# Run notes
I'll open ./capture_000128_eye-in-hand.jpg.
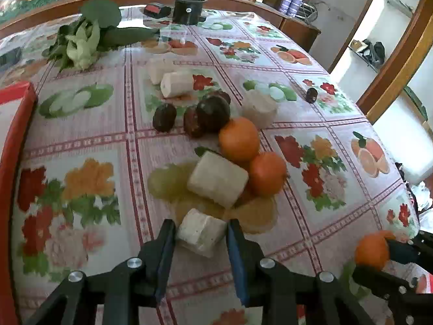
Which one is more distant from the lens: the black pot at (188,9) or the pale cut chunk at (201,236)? The black pot.
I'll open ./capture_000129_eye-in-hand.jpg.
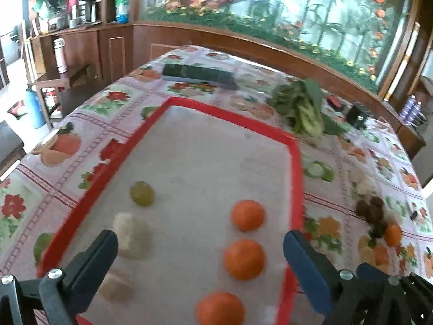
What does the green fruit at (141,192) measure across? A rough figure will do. Approximately 25 millimetres.
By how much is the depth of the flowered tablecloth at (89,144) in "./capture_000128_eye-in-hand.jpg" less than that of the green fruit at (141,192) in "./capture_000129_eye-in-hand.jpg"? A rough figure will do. 41 millimetres.
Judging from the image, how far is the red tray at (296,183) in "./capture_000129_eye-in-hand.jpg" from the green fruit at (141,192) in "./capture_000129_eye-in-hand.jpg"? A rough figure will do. Approximately 176 millimetres.
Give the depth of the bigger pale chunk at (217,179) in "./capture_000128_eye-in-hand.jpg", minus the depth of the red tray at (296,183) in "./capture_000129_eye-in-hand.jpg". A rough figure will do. -94 millimetres.
